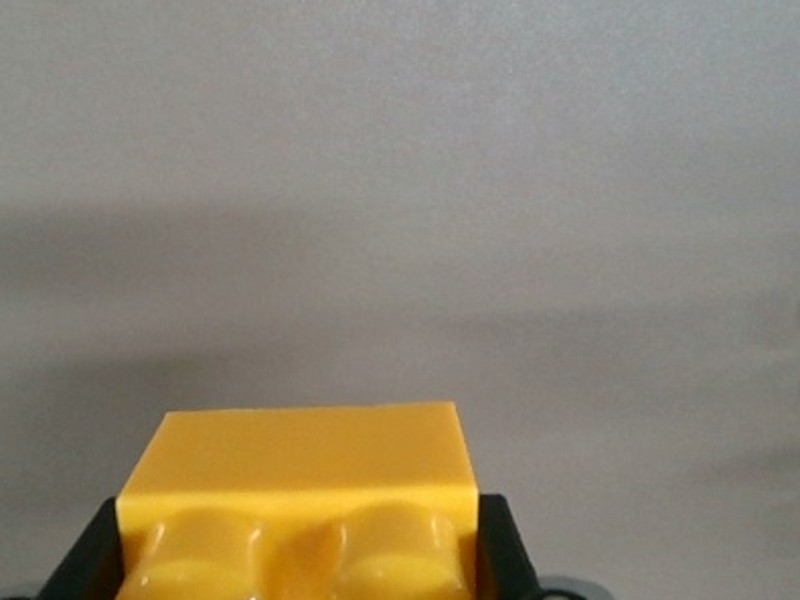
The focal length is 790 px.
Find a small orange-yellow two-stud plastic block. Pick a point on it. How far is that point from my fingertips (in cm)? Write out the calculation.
Where the fingertips would meet: at (307, 528), depth ≈ 16.4 cm
Small orange-yellow two-stud plastic block: at (284, 528), depth ≈ 13.3 cm
Ahead = object depth - fingertip depth = 13.3 - 16.4 = -3.1 cm
Right of the fingertips ≈ -0.2 cm
Down from the fingertips ≈ -1.2 cm
Distance = sqrt(ahead^2 + right^2 + down^2) = sqrt((-3.1)^2 + (-0.2)^2 + (-1.2)^2) = 3.3 cm
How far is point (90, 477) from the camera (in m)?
0.299
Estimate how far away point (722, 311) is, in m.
0.312
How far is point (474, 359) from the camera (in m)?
0.305
